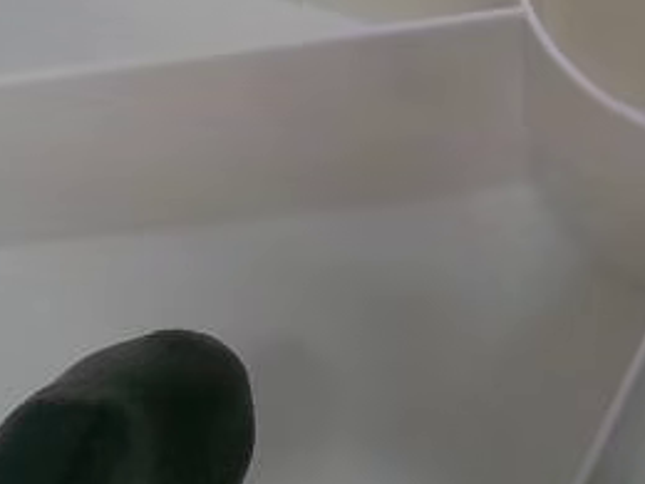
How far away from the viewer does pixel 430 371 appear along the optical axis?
0.423 ft

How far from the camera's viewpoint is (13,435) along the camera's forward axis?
0.255ft

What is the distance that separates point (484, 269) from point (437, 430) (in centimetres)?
2.6

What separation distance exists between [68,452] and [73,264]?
0.085 metres

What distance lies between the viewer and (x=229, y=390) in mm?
102

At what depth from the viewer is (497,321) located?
0.132 m

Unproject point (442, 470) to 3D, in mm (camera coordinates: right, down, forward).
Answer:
(14, 27, 119)

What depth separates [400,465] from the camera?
12.0cm

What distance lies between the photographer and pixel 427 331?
0.133 meters

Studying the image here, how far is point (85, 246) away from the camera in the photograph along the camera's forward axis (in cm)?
15.8

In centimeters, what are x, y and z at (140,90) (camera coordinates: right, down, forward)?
(-2.3, -2.0, 13.7)

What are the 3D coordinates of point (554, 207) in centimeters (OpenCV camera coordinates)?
(3.3, -0.5, 14.1)

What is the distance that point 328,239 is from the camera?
147mm

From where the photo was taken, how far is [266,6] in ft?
0.615
